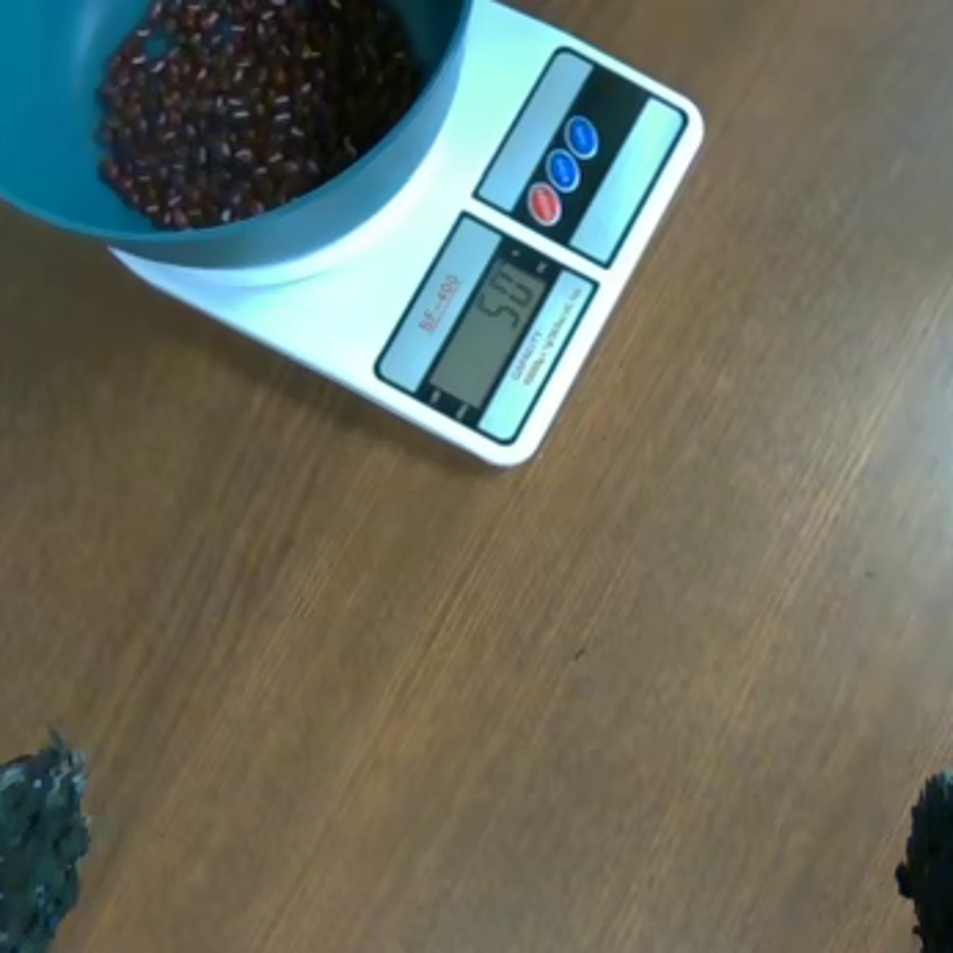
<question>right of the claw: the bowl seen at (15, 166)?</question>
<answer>nope</answer>
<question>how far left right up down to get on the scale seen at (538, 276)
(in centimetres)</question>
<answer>1.0 centimetres right, 0.2 centimetres up</answer>
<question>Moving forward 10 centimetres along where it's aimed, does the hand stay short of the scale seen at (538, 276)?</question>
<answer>yep</answer>
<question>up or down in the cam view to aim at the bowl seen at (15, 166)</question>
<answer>up</answer>
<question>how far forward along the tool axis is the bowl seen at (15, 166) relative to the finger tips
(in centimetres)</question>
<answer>about 21.0 centimetres</answer>
